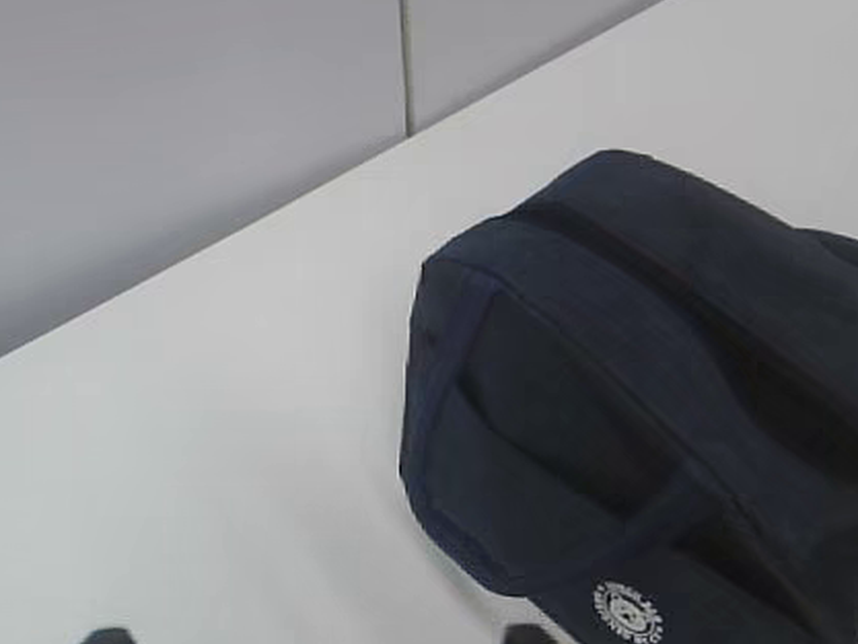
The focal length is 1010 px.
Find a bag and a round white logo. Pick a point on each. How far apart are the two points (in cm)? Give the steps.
Bag: at (680, 398), depth ~ 35.8 cm
Round white logo: at (626, 610), depth ~ 43.5 cm
Offset in the image plane ~ 8.8 cm
Depth offset = 43.5 - 35.8 = 7.7 cm
Straight-line distance = sqrt(offset in the image plane**2 + depth offset**2) = sqrt(8.8**2 + 7.7**2) = 11.7 cm
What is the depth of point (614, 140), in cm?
70.6
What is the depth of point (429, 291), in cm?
43.7
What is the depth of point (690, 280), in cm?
39.8
